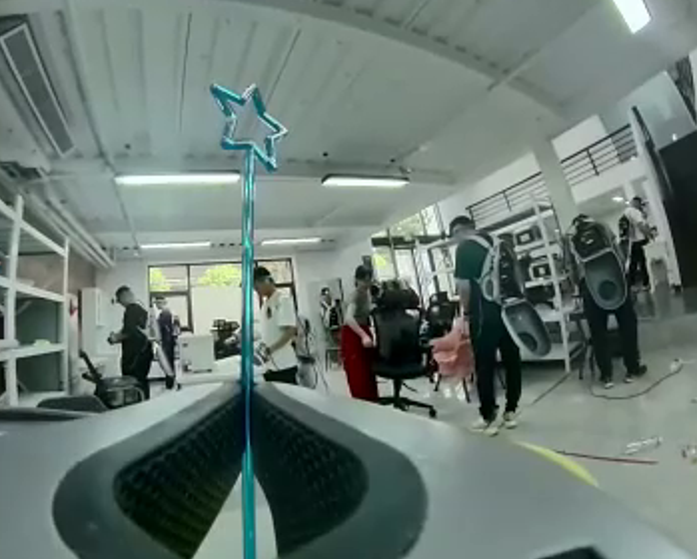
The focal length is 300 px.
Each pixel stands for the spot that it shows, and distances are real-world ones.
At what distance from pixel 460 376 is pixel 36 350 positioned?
405.3 cm

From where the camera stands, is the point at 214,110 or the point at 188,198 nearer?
the point at 214,110

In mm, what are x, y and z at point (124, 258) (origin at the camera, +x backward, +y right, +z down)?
(-4176, -3753, -255)

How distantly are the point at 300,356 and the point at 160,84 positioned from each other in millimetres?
2469

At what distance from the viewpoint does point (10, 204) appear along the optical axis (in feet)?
5.735

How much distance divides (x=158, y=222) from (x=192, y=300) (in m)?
1.447

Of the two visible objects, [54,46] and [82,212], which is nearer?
[54,46]

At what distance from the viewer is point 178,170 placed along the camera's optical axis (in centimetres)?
268.9

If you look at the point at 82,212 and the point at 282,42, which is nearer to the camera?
the point at 282,42

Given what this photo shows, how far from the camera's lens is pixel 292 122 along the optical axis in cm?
271.3

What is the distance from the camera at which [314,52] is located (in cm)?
190.0

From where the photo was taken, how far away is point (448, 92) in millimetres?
2808

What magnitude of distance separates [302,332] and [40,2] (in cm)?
281.8

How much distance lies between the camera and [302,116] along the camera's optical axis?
266.9cm

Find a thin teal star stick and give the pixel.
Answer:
(250, 318)

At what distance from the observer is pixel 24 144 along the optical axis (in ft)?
4.170

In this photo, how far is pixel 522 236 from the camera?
154.59 inches

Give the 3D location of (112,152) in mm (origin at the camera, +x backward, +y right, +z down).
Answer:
(-2221, -2322, -1263)
